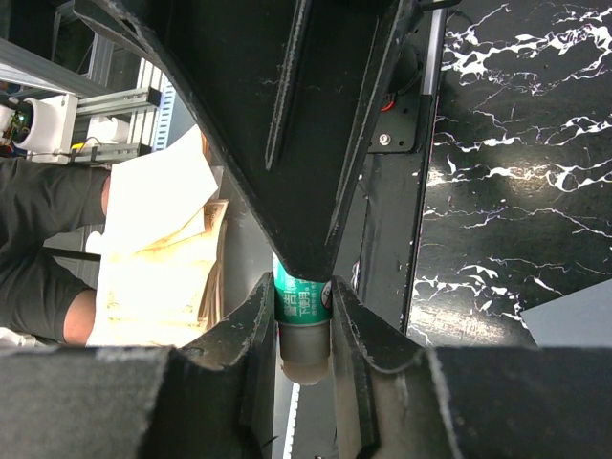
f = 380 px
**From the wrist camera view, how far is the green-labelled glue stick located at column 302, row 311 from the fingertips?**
Close to 29mm.

